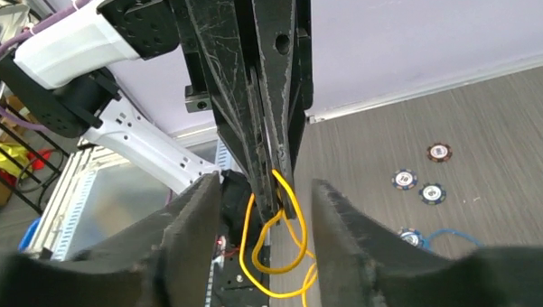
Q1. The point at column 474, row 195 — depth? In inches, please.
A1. Maybe 23.4 in.

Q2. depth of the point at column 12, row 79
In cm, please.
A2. Estimated at 42.2 cm.

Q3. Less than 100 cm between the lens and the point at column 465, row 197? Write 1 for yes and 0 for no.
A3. 1

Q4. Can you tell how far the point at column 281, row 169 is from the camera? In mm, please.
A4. About 183 mm from the camera.

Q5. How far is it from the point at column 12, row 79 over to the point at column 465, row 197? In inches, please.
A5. 24.6 in or so.

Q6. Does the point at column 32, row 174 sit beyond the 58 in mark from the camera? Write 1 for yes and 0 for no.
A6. 1

